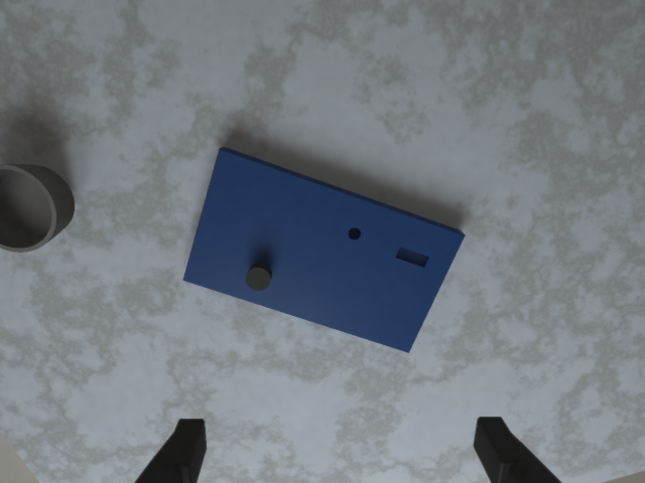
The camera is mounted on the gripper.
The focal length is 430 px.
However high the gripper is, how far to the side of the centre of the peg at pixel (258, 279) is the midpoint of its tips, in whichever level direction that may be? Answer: 4.5 centimetres
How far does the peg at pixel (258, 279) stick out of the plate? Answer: 0.8 centimetres
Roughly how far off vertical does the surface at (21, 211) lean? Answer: 90 degrees
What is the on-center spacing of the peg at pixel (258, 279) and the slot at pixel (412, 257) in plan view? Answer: 7.9 centimetres
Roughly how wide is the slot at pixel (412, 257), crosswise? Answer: 0.6 centimetres
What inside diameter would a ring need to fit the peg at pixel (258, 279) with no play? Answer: 1.3 centimetres
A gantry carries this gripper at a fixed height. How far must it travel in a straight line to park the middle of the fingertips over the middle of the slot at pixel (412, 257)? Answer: 4.8 centimetres
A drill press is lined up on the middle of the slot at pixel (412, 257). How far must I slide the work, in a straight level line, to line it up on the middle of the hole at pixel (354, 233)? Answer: 3.3 centimetres
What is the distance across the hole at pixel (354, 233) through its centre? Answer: 0.7 centimetres
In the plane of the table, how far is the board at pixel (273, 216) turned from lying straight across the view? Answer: 19 degrees
